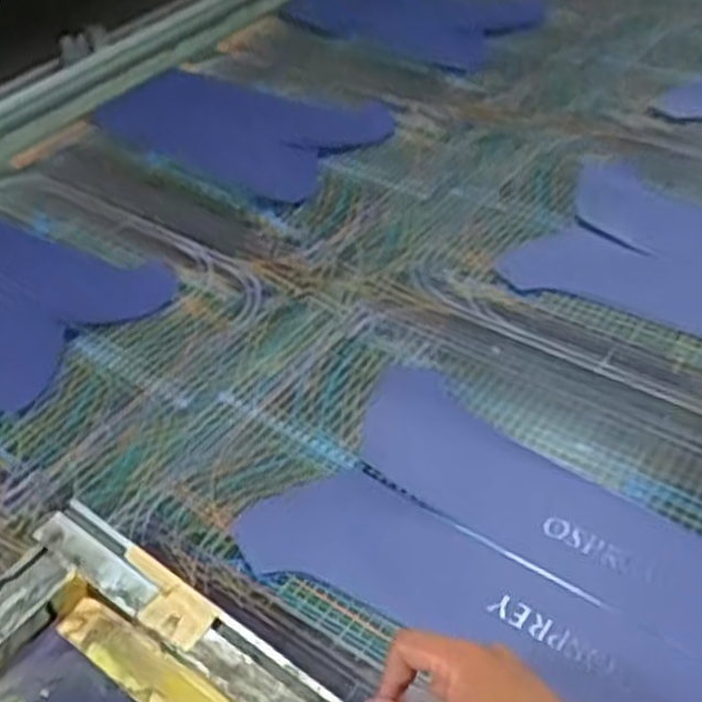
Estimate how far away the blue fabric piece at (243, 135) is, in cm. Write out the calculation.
Opposite edges: (122, 96), (379, 139)
Real span ≈ 33.5 cm
Span in pixels = sqrt((379 - 122)^2 + (139 - 96)^2) = 261 px
Focal length ≈ 890 px
Depth = focal length * real span / span in pixels = 890 * 33.5 / 261 = 114.2 cm
